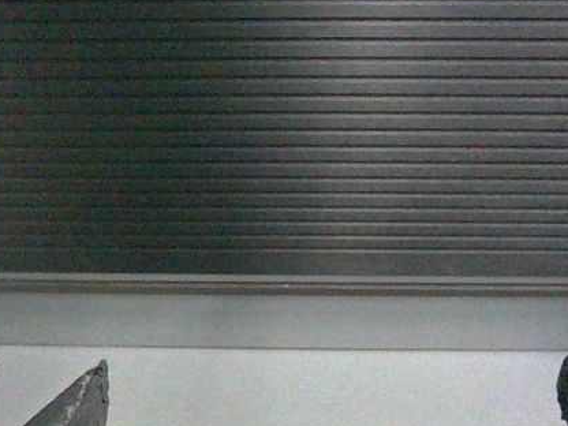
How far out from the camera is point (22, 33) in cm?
66.9

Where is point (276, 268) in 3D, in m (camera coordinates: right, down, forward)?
(-0.011, 0.083, 0.814)

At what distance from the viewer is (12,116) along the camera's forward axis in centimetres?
71.3

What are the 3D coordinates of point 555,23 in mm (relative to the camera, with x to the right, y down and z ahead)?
(321, -223, 671)

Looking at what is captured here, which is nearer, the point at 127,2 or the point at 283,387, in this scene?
the point at 127,2

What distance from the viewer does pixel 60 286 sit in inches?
32.47

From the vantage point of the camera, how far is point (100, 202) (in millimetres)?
764

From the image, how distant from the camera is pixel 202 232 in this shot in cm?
78.7

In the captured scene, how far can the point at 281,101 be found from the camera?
710 mm

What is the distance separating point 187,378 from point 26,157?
16.13 inches

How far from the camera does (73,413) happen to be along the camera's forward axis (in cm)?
8.2

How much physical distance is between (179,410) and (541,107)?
65.6 cm

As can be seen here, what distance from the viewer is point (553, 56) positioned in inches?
27.02

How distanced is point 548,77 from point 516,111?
0.052 m

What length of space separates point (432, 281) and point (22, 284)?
24.61 inches

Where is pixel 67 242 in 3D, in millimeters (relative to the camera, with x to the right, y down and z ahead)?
(-315, 43, 791)

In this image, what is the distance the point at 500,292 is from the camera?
83.4cm

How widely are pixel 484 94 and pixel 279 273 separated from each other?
0.370 metres

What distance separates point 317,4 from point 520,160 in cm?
33.8
